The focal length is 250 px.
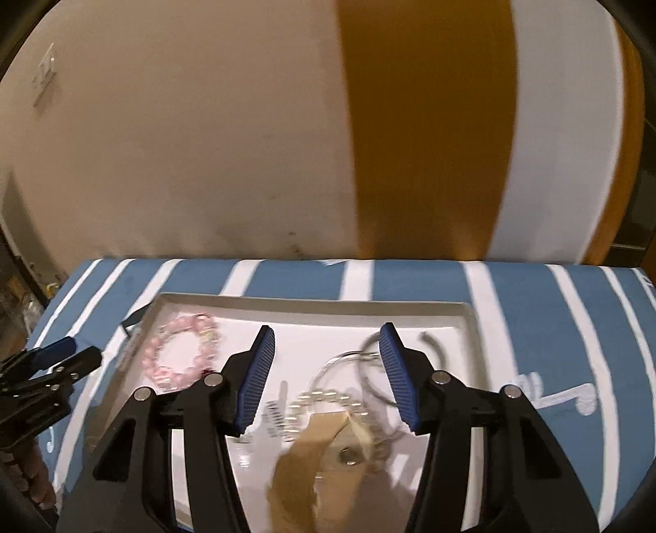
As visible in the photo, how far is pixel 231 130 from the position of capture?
23.3cm

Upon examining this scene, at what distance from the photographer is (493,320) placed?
194mm

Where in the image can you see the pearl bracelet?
(323, 398)

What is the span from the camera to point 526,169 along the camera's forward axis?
194mm

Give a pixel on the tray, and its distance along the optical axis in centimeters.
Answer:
[311, 303], 20.4 centimeters

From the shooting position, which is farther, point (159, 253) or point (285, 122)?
point (159, 253)

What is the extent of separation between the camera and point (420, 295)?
0.23 meters

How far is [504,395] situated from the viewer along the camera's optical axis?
0.06 m

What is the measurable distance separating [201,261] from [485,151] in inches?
14.12

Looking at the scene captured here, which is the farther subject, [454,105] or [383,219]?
[383,219]

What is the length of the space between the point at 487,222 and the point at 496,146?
0.09m

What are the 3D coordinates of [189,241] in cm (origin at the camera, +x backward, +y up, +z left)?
(-35.6, 4.0, 21.8)

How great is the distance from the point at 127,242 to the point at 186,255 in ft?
0.54

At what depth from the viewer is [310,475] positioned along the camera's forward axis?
0.11 meters

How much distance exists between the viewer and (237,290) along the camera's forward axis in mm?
263

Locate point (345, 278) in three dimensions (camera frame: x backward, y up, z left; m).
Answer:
(-0.260, -0.012, -0.018)

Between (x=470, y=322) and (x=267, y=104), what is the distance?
271 millimetres

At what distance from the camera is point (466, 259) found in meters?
0.27
